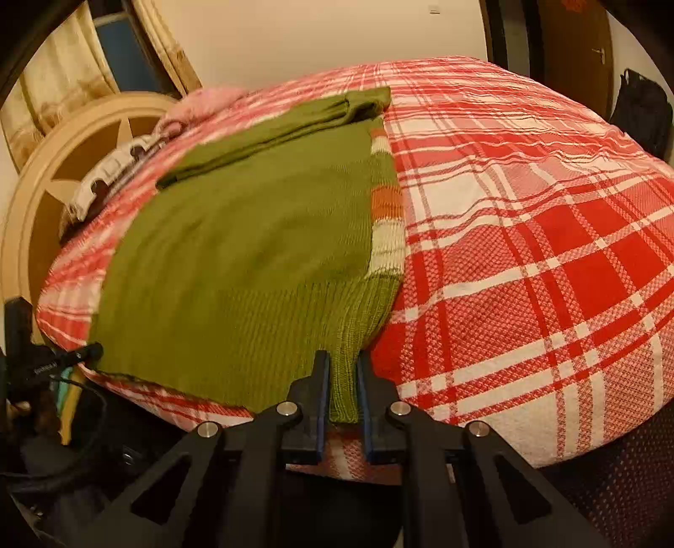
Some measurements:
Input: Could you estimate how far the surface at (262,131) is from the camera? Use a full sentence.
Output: In this image, the depth of the surface at (262,131) is roughly 14.3in.
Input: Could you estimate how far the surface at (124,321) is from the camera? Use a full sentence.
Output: In this image, the depth of the surface at (124,321) is roughly 8.2in.
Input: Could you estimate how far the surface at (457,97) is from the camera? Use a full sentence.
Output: In this image, the depth of the surface at (457,97) is roughly 13.0in.
